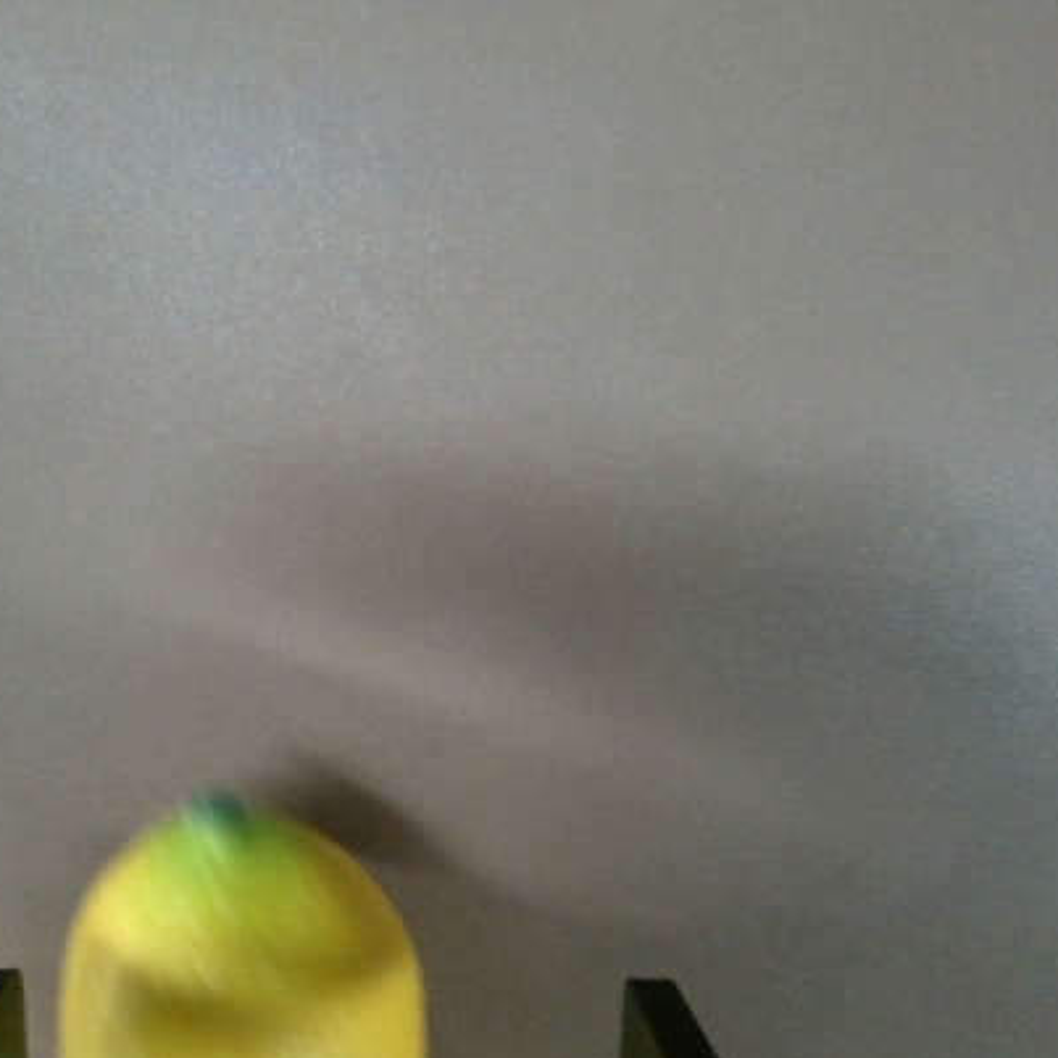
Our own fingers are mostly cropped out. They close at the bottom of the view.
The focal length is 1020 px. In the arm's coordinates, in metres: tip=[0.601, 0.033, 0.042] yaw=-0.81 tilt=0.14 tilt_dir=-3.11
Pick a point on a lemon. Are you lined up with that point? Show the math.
Lemon: pixel (243, 1030)
Going straight down, the gripper lands at: (325, 1028)
Gap right in the picture ≈ -0.008 m
Gap up in the picture ≈ 0.012 m
Picture right, in the arm's axes = (cos(yaw), sin(yaw)) = (cos(-0.81), sin(-0.81)) = (0.689, -0.724)
Picture up, in the arm's axes = (-sin(yaw), cos(yaw)) = (0.724, 0.689)
Move = gap right × picture right + gap up × picture up = -0.008 × (0.689, -0.724) + 0.012 × (0.724, 0.689) = (0.003, 0.014) m
New position = tip + move = (0.601, 0.033) + (0.003, 0.014) = (0.604, 0.047) m
Length of the move = √(0.003² + 0.014²) = 0.014 m
Lined up (within 0.02 m)? 0.014 < 0.02, so yes
